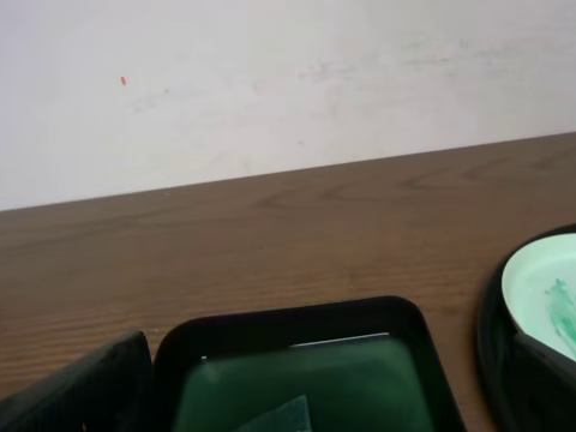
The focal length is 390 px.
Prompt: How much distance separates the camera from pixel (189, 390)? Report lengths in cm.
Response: 28.9

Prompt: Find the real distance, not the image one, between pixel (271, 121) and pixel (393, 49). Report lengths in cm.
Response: 19.9

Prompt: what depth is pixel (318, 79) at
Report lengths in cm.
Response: 54.9

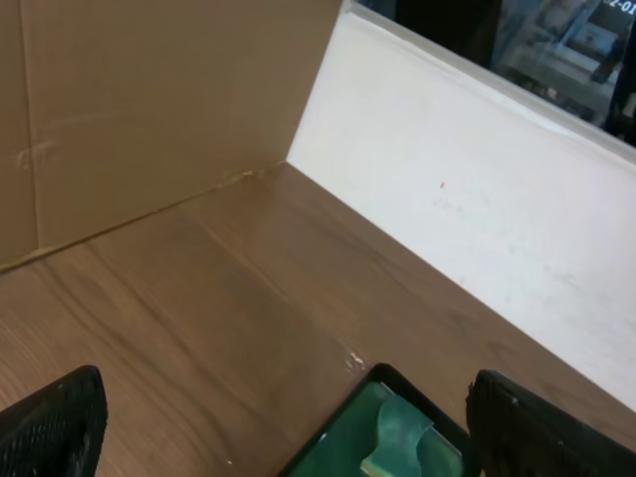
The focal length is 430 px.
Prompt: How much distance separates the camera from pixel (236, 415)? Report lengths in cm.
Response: 54.5

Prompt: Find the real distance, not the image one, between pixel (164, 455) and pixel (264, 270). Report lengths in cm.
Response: 35.0

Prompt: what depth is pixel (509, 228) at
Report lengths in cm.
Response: 83.4

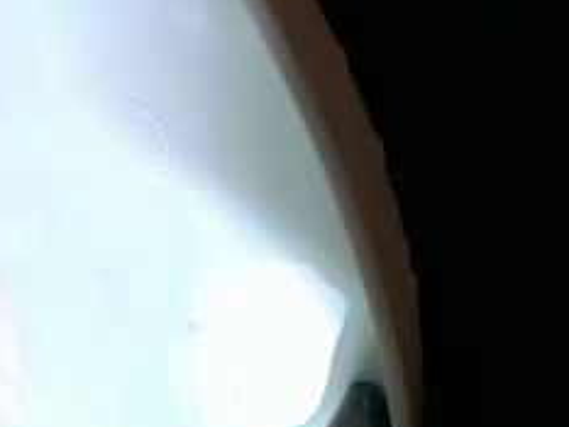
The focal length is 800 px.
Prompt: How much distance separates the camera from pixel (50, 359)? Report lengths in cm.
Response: 13.7

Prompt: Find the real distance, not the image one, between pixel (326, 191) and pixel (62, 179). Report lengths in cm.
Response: 4.3

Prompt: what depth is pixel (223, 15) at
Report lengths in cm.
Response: 9.2

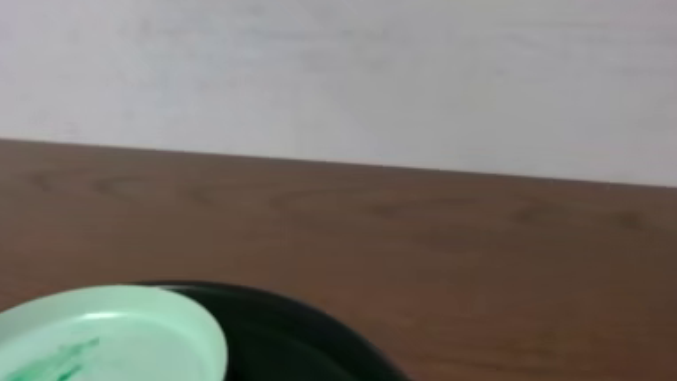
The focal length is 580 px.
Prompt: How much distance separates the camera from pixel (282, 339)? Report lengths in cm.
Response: 36.7

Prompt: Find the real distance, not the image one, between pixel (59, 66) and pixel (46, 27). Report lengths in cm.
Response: 4.4

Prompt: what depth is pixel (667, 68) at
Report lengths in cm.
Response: 50.7

